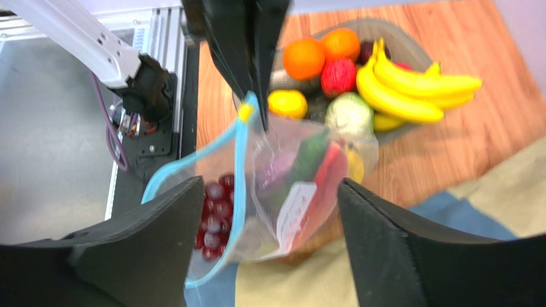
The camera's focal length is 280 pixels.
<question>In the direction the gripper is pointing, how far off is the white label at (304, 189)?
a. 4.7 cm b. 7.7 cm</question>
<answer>b.</answer>
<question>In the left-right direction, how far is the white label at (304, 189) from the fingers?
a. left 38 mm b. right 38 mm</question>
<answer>b.</answer>
